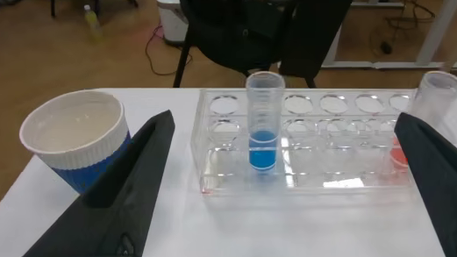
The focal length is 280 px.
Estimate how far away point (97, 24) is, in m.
1.86
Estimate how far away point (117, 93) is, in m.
0.40
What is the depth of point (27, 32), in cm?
194.6
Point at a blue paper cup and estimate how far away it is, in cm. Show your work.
Position in the image: (74, 138)
Endpoints: (46, 164), (113, 96)
Apparent size = sqrt((113 - 46)^2 + (164 - 96)^2) = 95 px
Real size ≈ 7.4 cm
Distance = focal length * real size / apparent size = 280 * 7.4 / 95 = 21.8 cm
